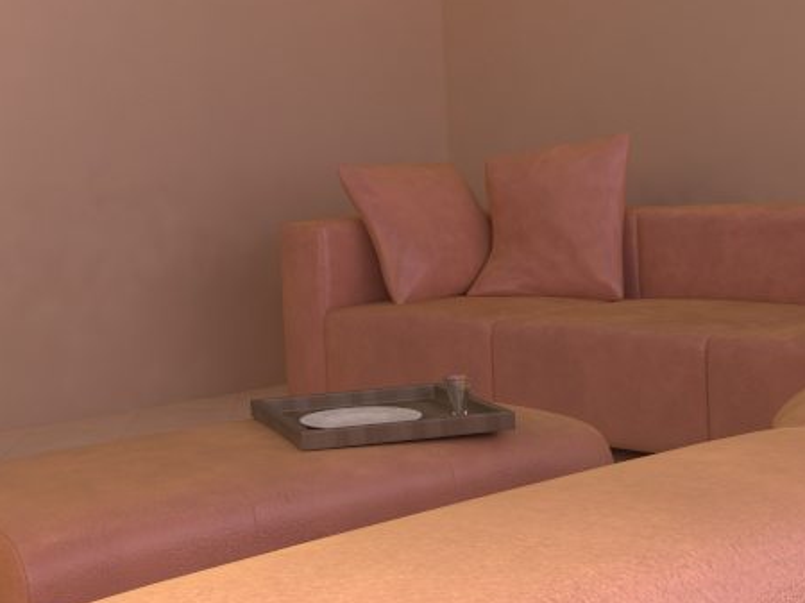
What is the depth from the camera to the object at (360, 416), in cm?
311.0
